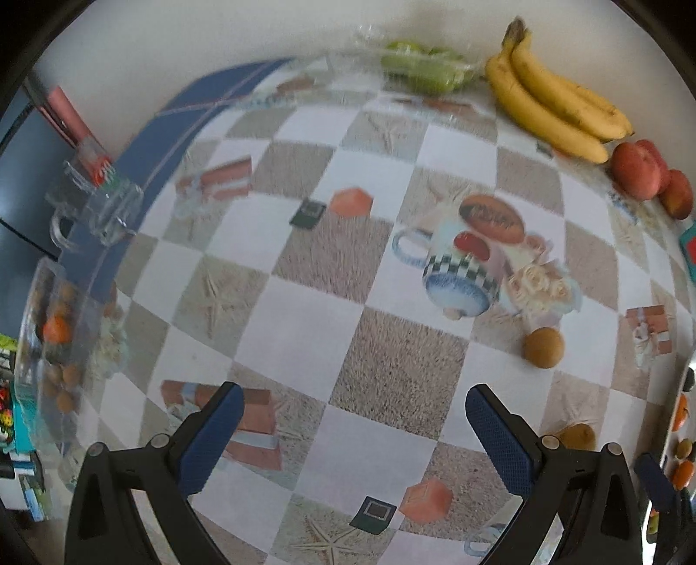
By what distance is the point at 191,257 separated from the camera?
0.610ft

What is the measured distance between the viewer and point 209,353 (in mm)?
161

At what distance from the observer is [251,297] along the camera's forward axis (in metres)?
0.170

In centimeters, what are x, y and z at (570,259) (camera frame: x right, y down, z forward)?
(16.9, -3.6, 15.4)

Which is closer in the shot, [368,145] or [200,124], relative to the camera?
[368,145]

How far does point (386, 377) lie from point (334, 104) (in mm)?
262

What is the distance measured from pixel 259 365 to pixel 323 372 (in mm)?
41

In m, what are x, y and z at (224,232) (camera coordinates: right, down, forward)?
(-0.101, -0.058, 0.189)

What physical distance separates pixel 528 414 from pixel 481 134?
0.784 ft

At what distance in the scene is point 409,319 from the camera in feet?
0.512

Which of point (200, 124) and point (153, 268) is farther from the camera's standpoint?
point (200, 124)

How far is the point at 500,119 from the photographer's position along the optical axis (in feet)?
0.675

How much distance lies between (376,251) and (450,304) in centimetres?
5.8

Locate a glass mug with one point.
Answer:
(96, 209)

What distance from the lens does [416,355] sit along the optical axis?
0.149 metres

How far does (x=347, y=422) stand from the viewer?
0.464 ft

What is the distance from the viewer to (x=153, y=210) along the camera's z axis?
0.694ft

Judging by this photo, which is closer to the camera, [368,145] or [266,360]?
[266,360]
